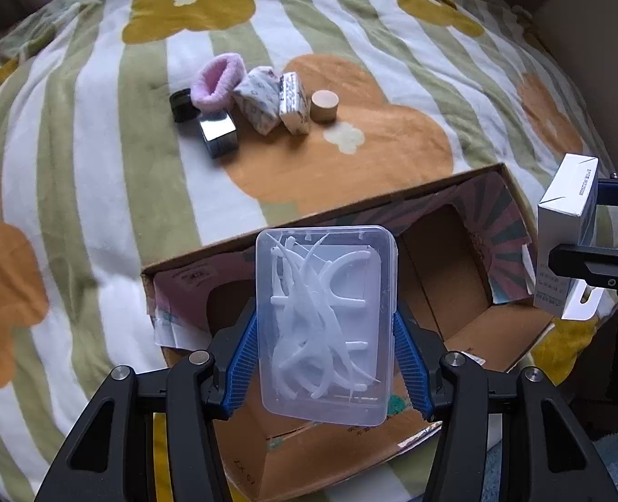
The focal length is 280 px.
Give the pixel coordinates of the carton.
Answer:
(565, 238)

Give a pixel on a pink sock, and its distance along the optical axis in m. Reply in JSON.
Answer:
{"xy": [212, 81], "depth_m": 0.254}

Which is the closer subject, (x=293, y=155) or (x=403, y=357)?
(x=403, y=357)

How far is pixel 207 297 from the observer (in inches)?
9.05

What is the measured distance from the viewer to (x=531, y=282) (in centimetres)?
20.9

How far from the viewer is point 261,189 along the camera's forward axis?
26.0 centimetres

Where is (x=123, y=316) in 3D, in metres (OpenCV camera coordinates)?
(-0.176, 0.065, 0.211)

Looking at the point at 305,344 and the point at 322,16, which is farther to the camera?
the point at 322,16

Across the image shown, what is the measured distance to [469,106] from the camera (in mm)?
332

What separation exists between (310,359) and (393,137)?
0.914ft

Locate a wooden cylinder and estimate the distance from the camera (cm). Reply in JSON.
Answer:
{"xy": [324, 106], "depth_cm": 27.9}

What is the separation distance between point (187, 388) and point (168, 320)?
0.109m

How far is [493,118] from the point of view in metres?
0.340

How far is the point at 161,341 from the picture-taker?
0.459 feet

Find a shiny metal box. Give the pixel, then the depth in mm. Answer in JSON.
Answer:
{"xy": [218, 135], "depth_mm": 252}

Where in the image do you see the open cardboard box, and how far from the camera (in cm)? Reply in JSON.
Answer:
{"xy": [465, 329], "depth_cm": 25.4}

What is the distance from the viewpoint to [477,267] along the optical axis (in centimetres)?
28.1

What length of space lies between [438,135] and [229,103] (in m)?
0.264

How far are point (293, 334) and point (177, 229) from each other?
18.7 centimetres

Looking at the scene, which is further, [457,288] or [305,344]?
[457,288]

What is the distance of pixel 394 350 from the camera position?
102 mm

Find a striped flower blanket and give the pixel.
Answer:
(77, 183)

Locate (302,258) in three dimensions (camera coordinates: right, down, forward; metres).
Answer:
(-0.002, 0.003, 0.110)
